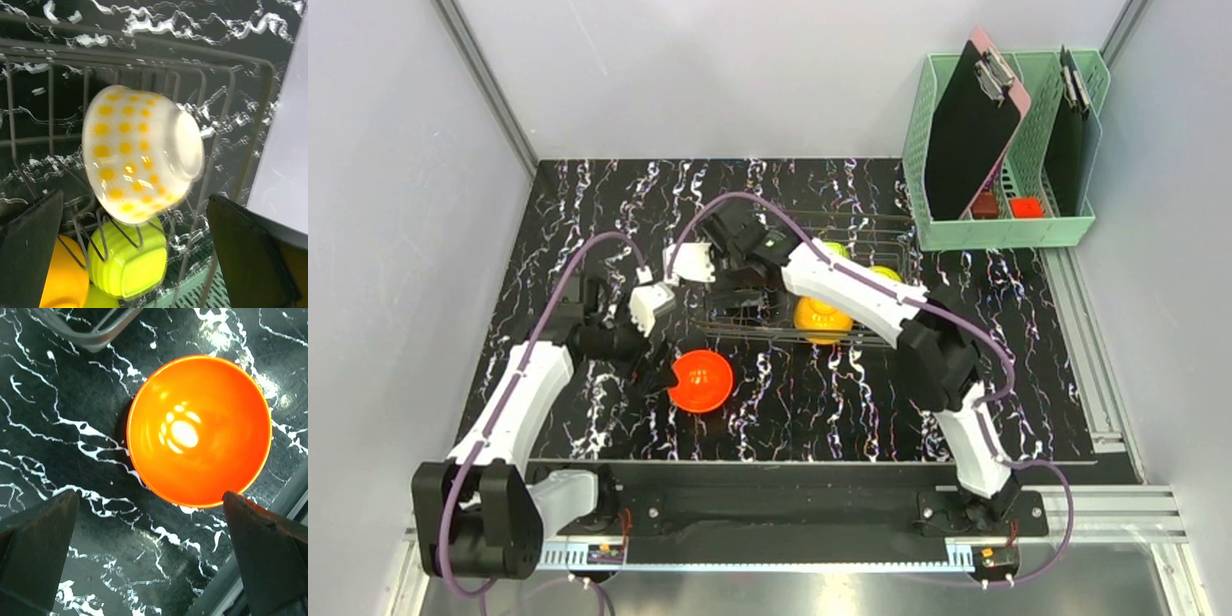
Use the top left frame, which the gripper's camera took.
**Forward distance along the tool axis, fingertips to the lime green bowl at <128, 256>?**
0.009 meters

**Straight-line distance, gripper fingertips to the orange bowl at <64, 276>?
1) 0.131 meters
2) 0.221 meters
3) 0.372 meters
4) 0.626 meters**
1) 0.131 meters

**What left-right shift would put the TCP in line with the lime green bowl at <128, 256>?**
left by 0.004 meters

